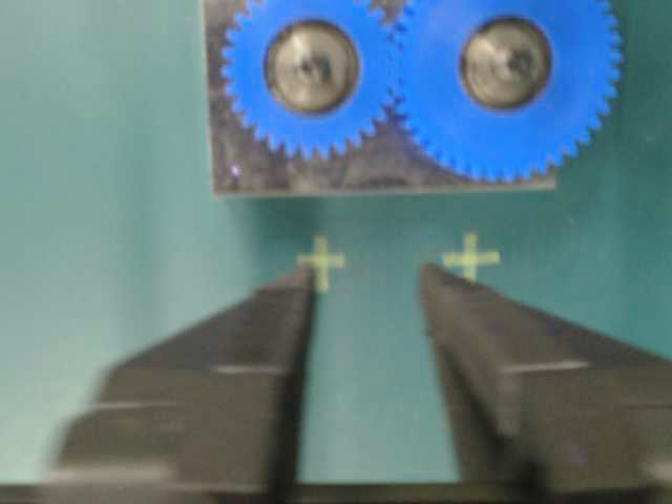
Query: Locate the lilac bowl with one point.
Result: I don't see a lilac bowl.
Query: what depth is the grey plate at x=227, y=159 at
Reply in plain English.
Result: Its depth is about 29.0 cm.
